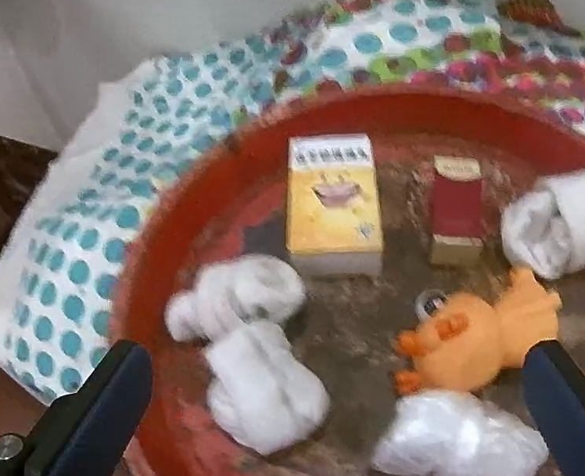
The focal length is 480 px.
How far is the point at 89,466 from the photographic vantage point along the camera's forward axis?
0.079 meters

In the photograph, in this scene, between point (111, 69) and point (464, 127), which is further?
point (111, 69)

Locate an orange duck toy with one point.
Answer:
[468, 342]

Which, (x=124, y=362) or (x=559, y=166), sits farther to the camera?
(x=559, y=166)

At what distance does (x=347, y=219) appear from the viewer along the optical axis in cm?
26.6

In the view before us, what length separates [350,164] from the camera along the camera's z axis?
0.947 ft

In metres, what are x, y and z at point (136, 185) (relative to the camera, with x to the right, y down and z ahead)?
(-0.179, -0.057, 0.529)

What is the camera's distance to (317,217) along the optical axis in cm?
26.9

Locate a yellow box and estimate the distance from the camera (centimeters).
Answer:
(332, 210), 27.0 centimeters

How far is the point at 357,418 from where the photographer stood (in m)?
0.231

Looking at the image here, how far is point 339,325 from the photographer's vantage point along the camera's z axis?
0.263m

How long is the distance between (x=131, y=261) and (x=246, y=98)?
0.293 meters

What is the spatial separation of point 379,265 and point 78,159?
0.483 m

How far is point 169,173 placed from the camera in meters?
0.472

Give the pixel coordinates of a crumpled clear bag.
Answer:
[458,443]

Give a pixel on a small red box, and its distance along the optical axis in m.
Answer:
(455, 210), 0.262 m

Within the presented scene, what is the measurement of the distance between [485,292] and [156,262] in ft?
0.625

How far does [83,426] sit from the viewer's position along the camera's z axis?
80 mm

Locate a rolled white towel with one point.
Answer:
[570,221]

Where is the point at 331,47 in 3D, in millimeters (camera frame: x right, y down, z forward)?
(32, -163, 391)

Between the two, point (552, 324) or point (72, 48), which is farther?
point (72, 48)

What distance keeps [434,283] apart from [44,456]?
0.236 metres
